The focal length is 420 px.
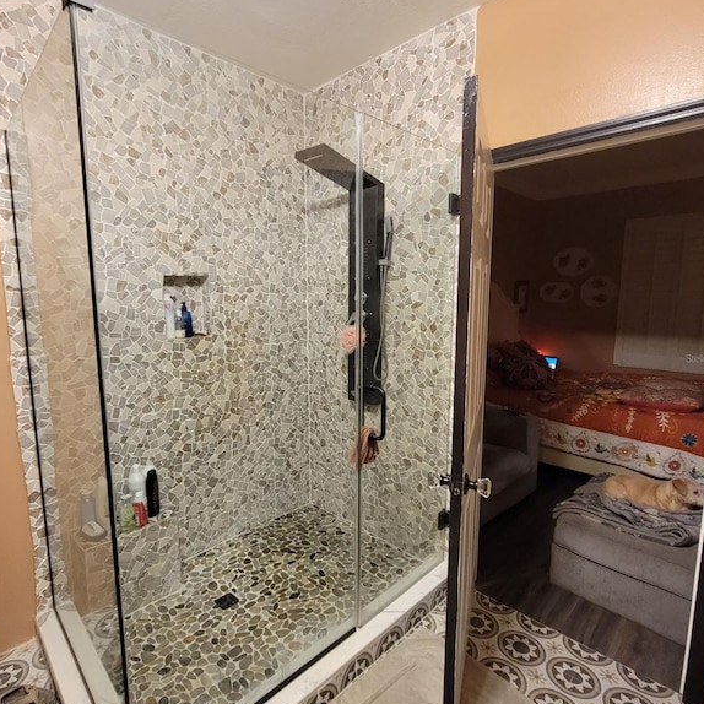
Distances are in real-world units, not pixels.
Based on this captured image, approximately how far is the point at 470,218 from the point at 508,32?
1.11 metres

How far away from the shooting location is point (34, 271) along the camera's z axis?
59.8 inches

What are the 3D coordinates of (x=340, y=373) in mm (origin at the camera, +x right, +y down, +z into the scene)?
(-71, 127, 2421)

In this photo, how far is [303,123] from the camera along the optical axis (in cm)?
245

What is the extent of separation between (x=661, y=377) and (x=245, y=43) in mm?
4412

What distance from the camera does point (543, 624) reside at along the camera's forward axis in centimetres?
190

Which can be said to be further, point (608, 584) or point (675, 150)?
point (675, 150)

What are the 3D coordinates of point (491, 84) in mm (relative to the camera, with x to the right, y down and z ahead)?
(555, -1072, 1712)

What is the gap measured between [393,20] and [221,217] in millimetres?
1168

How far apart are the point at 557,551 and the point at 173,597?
1914 mm

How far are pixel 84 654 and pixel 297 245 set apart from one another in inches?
83.3

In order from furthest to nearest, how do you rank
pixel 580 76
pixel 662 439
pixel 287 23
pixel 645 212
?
pixel 645 212
pixel 662 439
pixel 287 23
pixel 580 76

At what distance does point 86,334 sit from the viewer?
114cm

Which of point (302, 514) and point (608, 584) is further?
point (302, 514)

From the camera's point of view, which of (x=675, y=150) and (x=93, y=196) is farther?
(x=675, y=150)

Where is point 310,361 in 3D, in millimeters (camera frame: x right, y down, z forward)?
(-262, 60, 2621)

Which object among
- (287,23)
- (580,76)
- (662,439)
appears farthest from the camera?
(662,439)

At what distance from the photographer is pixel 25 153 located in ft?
4.73

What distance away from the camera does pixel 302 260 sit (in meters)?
2.55

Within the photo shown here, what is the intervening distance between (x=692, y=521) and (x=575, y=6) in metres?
2.21

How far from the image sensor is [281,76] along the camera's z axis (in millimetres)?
2304

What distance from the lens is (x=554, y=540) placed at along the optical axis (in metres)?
2.17

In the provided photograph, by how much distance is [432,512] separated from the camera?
2212 millimetres
